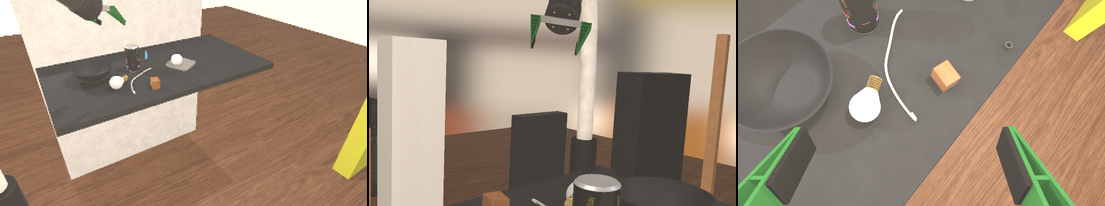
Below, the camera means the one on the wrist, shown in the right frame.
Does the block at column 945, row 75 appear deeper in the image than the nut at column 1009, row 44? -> nope
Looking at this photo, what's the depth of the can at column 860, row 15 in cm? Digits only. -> 38.1
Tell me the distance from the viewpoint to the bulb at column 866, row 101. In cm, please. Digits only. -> 35.4
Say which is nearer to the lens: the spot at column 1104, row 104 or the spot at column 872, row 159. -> spot at column 872, row 159
